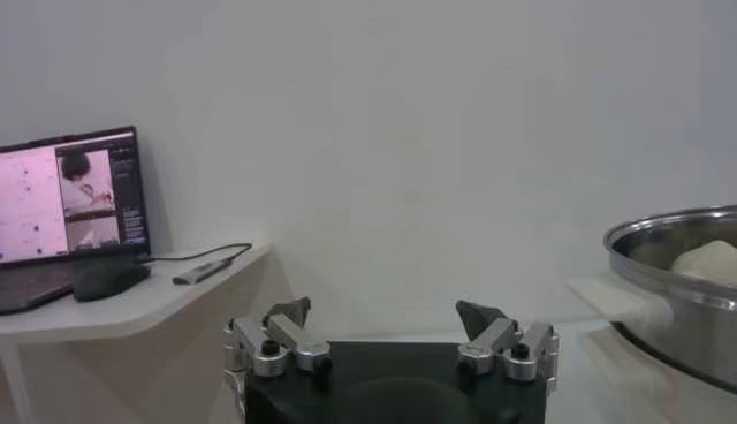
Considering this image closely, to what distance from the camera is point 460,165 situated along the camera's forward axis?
65.8cm

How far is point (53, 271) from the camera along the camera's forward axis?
0.67m

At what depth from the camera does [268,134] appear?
703 mm

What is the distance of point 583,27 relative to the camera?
1.976ft

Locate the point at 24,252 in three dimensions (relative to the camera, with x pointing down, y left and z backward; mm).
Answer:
(80, 701, -760)

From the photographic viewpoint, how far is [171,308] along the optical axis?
45.1 cm

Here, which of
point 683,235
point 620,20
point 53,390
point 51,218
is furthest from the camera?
point 53,390

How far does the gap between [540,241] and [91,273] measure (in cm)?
69.4

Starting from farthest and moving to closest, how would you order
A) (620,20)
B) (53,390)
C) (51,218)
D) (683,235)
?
(53,390)
(51,218)
(620,20)
(683,235)

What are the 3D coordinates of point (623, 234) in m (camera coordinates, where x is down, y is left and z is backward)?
(0.023, -0.275, -0.408)

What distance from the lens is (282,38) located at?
2.219 feet

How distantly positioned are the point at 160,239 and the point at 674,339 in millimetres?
816

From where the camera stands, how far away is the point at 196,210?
747mm

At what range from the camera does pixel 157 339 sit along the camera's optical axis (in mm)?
805

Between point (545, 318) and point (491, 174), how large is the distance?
27.1 centimetres

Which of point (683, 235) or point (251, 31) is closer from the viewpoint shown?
point (683, 235)

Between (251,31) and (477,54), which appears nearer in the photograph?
(477,54)

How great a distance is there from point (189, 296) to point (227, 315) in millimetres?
307

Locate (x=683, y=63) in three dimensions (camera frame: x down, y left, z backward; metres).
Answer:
(-0.235, -0.492, -0.589)

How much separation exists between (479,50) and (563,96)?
6.22 inches

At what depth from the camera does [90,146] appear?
0.74 meters

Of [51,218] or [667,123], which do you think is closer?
[667,123]

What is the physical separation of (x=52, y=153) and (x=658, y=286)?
0.99 metres
